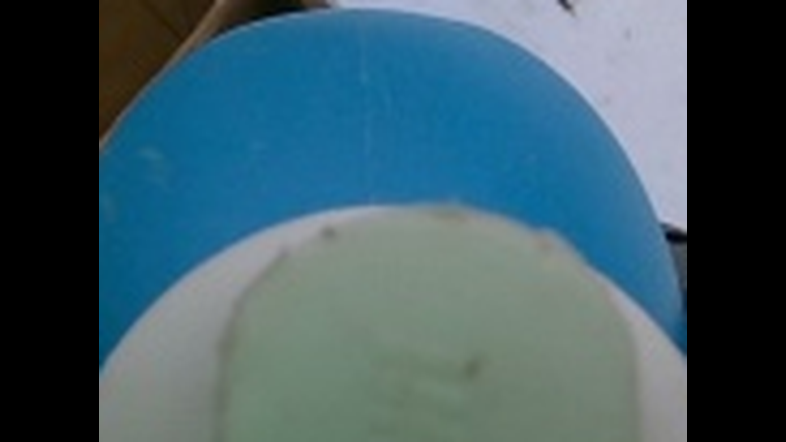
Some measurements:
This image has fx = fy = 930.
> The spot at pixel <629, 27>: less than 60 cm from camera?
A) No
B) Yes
B) Yes
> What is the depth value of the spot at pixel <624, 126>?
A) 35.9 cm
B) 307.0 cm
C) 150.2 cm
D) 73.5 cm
A) 35.9 cm
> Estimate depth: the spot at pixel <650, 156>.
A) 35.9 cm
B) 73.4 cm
A) 35.9 cm
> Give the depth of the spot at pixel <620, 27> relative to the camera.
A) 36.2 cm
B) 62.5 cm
A) 36.2 cm
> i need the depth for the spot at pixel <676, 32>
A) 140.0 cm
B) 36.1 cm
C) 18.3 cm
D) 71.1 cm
B) 36.1 cm
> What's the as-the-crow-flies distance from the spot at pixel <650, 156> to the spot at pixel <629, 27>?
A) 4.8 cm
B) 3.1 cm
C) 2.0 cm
A) 4.8 cm
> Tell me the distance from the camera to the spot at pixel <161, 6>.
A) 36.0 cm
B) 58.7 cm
A) 36.0 cm
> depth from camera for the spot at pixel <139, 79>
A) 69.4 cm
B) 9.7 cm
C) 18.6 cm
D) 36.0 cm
D) 36.0 cm
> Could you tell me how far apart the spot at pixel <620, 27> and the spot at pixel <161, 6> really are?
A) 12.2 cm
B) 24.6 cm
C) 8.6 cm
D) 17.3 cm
D) 17.3 cm
